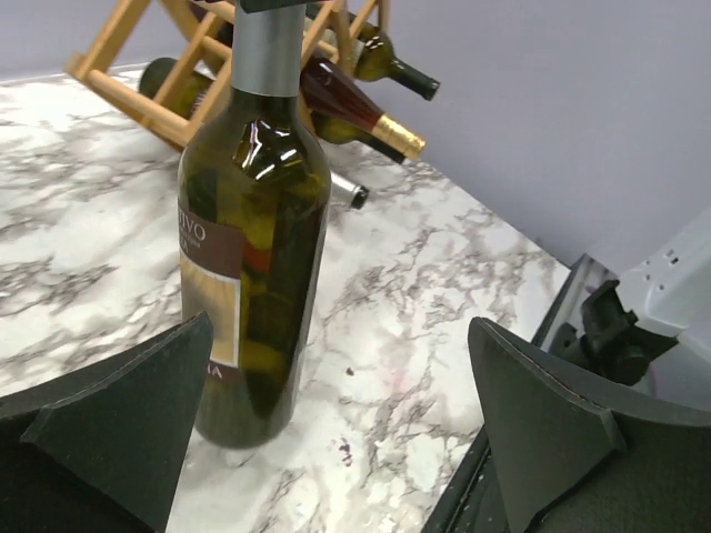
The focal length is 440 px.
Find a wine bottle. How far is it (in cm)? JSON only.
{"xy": [252, 172], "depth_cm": 18.2}
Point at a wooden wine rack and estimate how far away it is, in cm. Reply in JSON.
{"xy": [87, 67], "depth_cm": 35.1}
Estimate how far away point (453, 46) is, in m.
0.73
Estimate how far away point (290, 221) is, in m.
0.20
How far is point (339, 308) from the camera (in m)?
0.50
